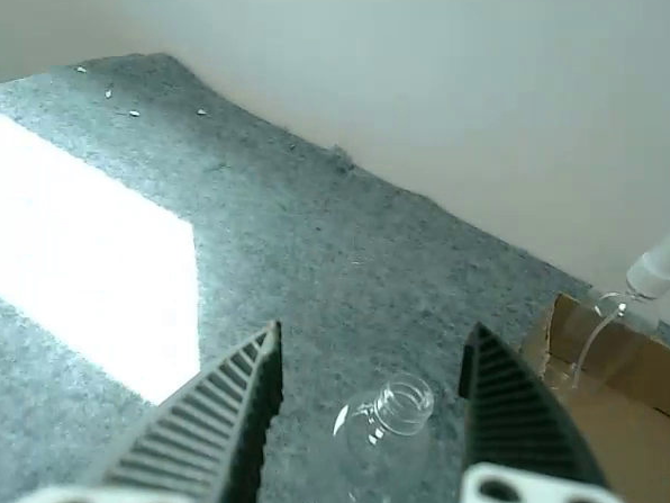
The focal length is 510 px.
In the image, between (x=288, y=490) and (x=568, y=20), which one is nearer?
(x=288, y=490)

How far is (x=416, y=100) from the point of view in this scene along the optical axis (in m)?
0.491

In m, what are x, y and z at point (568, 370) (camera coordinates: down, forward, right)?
(0.089, 0.378, 0.174)

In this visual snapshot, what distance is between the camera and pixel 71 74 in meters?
0.534

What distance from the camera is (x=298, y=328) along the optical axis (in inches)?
13.79

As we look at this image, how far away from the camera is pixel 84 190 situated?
0.401 metres

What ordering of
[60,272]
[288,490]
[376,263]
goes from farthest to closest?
[376,263] > [60,272] > [288,490]

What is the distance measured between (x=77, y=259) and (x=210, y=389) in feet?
0.945

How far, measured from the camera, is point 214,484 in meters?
0.079

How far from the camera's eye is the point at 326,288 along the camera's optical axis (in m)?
0.388

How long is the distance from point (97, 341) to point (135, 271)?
2.49 inches

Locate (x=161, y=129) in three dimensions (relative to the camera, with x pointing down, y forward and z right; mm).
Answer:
(-118, 498, -169)

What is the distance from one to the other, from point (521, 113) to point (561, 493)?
0.432m

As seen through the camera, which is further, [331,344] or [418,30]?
[418,30]

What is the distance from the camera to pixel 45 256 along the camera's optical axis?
0.340m

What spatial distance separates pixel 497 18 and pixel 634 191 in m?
0.190

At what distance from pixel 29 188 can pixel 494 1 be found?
1.297ft

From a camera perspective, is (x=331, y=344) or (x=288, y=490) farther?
(x=331, y=344)

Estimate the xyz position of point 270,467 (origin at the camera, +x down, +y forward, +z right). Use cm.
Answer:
(11.5, 27.0, -3.4)

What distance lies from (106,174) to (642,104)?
0.439 metres

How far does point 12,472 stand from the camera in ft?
0.772

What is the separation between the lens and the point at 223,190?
450 mm

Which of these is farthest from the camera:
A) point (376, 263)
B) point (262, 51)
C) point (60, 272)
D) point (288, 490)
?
point (262, 51)
